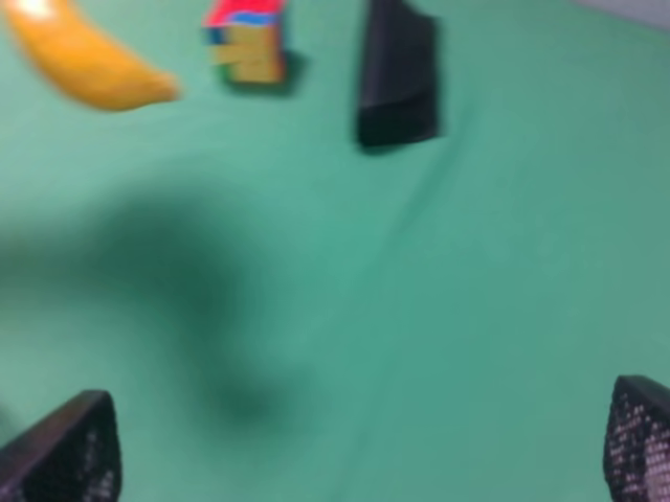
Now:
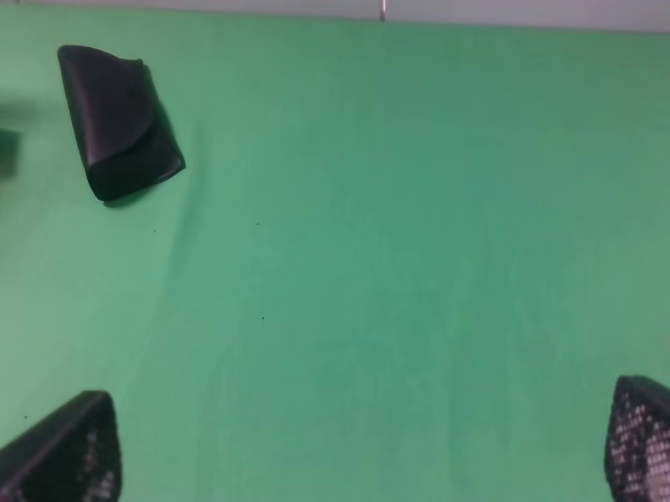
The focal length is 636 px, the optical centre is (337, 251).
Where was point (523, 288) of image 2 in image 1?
out of view
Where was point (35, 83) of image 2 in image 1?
[336, 16]
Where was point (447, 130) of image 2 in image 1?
out of view
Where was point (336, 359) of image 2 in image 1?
[533, 376]
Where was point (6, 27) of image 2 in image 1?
out of view
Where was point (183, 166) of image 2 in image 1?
[442, 133]
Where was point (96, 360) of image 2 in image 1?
[311, 285]
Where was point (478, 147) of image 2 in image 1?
out of view
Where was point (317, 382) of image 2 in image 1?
[506, 390]
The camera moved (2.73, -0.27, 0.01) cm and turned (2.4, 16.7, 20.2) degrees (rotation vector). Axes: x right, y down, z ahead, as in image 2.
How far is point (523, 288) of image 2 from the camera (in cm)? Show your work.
Match in image 1: out of view, so can't triangulate
Depth by eye ≈ 44.3 cm
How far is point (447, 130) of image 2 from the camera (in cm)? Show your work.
Match in image 1: out of view, so can't triangulate
Depth by eye ≈ 54.2 cm
